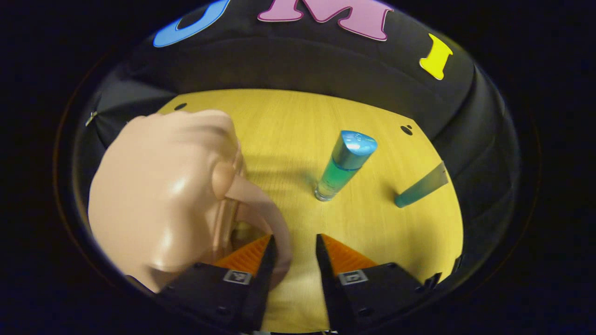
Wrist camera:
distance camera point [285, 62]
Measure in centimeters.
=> Maybe 34.6 cm.
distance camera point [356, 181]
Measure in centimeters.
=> Maybe 26.4 cm.
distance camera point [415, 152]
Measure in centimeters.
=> Maybe 35.4 cm.
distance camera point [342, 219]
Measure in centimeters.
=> Maybe 21.8 cm.
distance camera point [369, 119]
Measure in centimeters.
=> Maybe 40.8 cm.
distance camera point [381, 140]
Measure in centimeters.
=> Maybe 35.3 cm.
